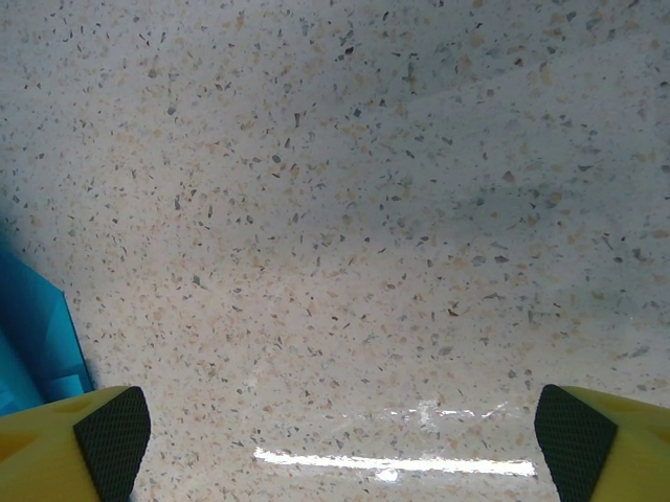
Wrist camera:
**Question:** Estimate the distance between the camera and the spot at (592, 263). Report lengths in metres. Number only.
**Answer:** 0.116

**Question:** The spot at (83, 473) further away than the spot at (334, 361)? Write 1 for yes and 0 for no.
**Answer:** 0

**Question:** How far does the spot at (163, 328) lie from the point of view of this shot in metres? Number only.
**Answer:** 0.173

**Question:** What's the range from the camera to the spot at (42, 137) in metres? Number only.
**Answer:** 0.187

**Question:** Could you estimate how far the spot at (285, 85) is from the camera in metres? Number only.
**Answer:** 0.143

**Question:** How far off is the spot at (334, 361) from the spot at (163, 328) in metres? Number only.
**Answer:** 0.077

